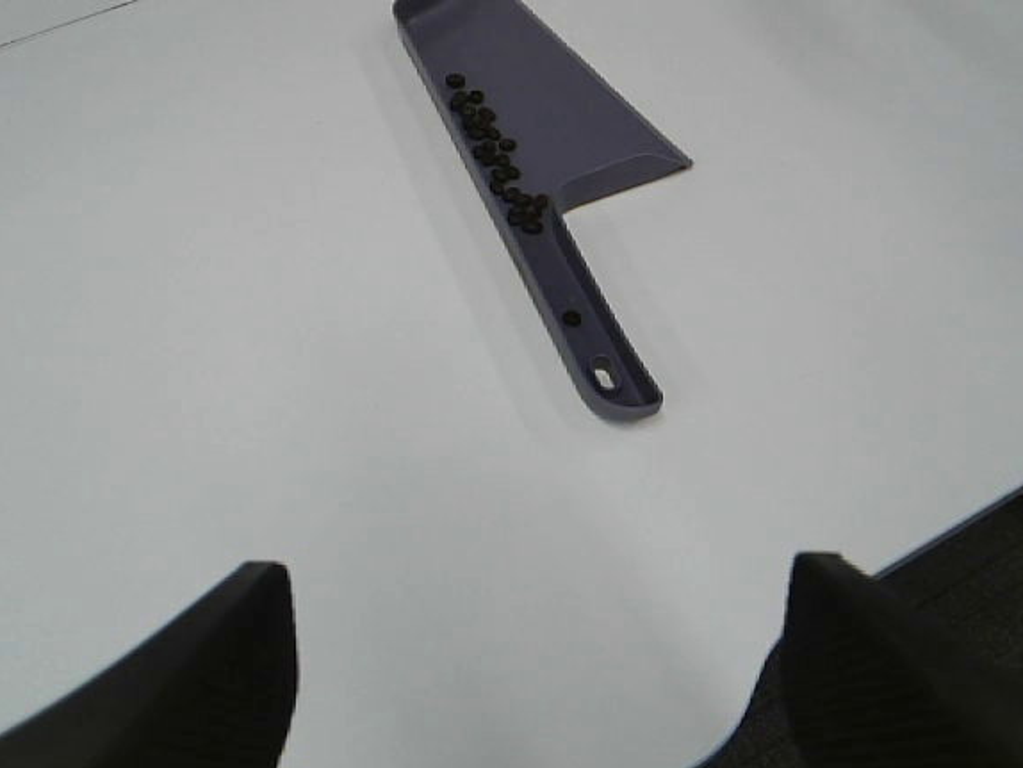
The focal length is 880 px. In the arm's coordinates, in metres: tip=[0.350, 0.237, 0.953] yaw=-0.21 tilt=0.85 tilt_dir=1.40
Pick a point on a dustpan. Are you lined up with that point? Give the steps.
Dustpan: pixel (572, 125)
Where the gripper would land if lowered straight down: (546, 765)
Error right in the image: about 0.015 m
Error up in the image: about 0.321 m
Image right, in the arm's axes = (cos(yaw), sin(yaw)) = (cos(-0.21), sin(-0.21)) = (0.978, -0.208)
Image up, in the arm's axes = (-sin(yaw), cos(yaw)) = (0.208, 0.978)
Move = error right * image right + error up * image up = 0.015 * (0.978, -0.208) + 0.321 * (0.208, 0.978) = (0.081, 0.311) m
Goal = tip + move = (0.350, 0.237) + (0.081, 0.311) = (0.431, 0.548) m
Length of the move = sqrt(0.081^2 + 0.311^2) = 0.321 m
Lined up (within 0.02 m)? 0.321 >= 0.02, so no
